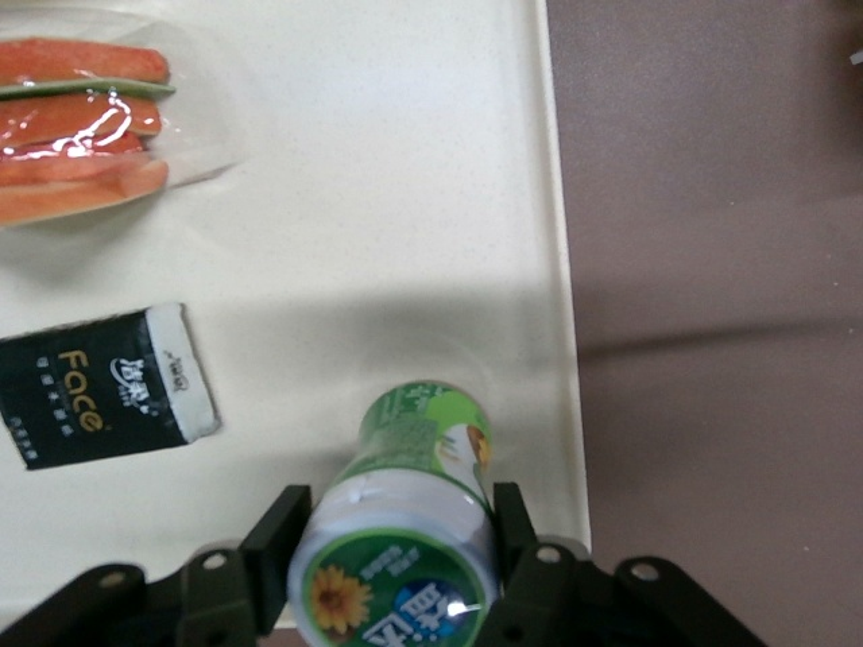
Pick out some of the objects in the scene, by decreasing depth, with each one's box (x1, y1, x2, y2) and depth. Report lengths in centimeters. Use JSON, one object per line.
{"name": "black tissue packet", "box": [0, 303, 218, 470], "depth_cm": 19.0}
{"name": "packaged crab sticks", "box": [0, 38, 174, 226], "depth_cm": 16.5}

